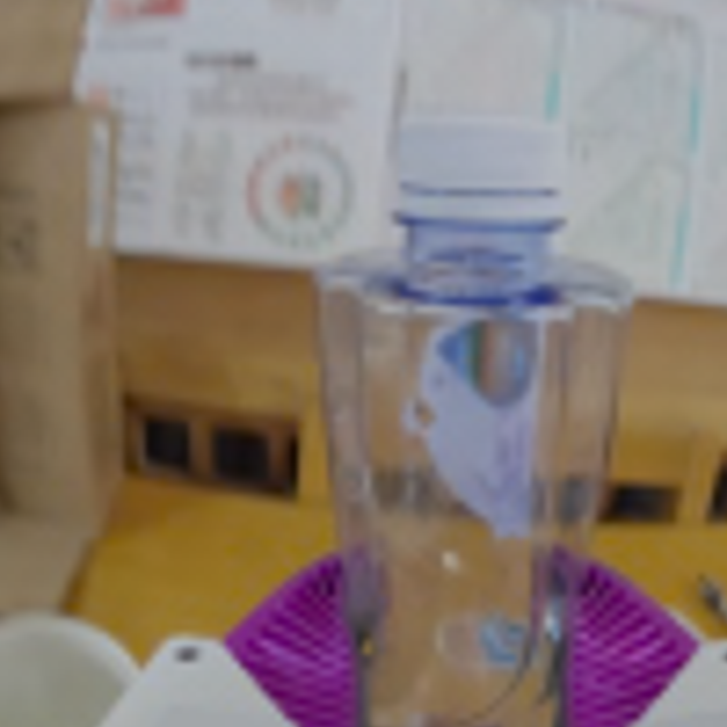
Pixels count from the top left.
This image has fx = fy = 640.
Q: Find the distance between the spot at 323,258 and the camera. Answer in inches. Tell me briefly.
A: The camera sees the spot at 323,258 at a depth of 19.3 in.
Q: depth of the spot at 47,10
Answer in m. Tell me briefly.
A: The spot at 47,10 lies at roughly 0.302 m from the camera.
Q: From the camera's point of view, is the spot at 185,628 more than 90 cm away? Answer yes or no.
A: No
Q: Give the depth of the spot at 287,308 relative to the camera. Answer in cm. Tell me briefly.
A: The spot at 287,308 is at a depth of 53.4 cm.
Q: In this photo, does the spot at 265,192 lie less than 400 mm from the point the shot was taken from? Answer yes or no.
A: No
